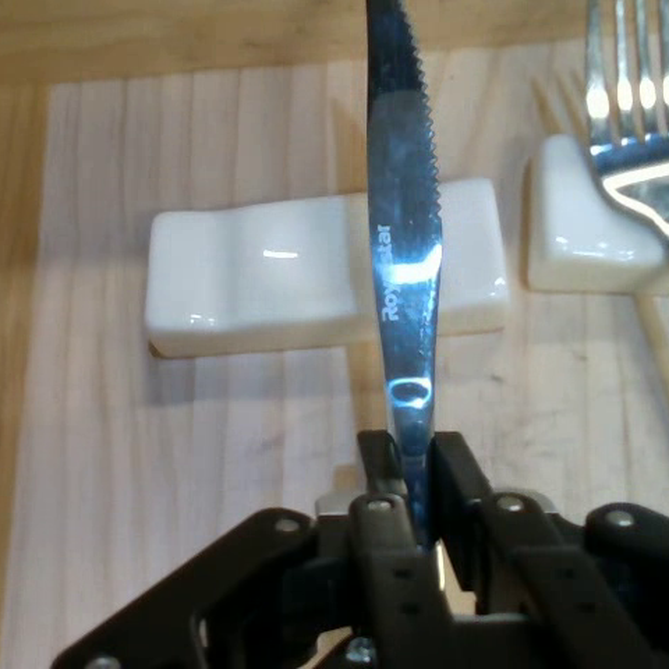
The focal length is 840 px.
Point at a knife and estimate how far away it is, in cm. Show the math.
Pixel: (403, 209)
Edges: (372, 274), (439, 272)
Size in pixels = sqrt((439 - 372)^2 + (274 - 272)^2) = 67 px
Real size: about 1.4 cm
Depth = focal length * real size / size in pixels = 840 * 1.4 / 67 = 17.6 cm
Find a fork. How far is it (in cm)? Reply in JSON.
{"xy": [644, 98], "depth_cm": 23.0}
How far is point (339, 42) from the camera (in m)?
0.28
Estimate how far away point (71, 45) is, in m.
0.28
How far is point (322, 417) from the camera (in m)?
0.25
